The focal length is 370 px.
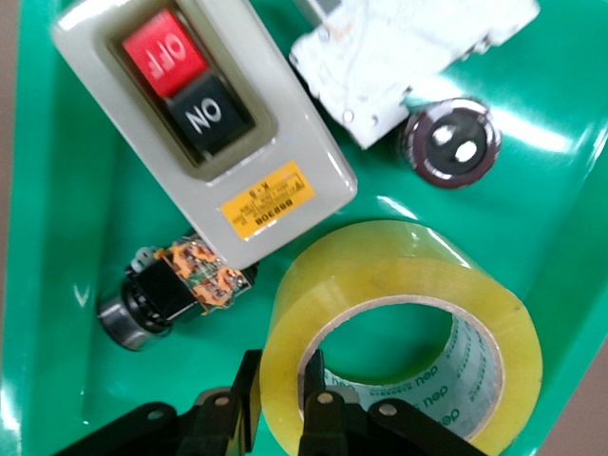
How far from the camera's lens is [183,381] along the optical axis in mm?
206

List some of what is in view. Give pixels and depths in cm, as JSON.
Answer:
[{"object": "white breaker", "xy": [408, 57], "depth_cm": 12.6}, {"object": "beige switch box", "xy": [205, 124], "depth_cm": 11.4}, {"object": "tape", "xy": [404, 332], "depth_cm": 19.6}]

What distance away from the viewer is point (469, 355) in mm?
165

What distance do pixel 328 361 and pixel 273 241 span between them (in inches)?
4.04

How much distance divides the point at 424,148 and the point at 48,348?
18.8 centimetres

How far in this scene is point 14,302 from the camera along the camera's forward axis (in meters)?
0.157

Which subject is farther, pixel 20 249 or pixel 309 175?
pixel 20 249

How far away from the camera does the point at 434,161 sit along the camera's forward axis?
0.120m

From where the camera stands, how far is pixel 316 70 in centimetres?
12.8

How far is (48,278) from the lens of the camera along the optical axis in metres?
0.159

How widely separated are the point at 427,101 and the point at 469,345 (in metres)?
0.111

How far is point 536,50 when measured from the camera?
0.509 ft

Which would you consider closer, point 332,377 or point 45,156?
point 45,156

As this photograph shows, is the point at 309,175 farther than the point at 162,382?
No

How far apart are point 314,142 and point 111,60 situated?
6.6cm

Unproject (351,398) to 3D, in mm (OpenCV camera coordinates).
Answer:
(19, 69, 151)

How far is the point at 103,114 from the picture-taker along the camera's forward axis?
150mm

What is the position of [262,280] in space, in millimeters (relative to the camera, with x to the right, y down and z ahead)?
(-23, 25, 187)
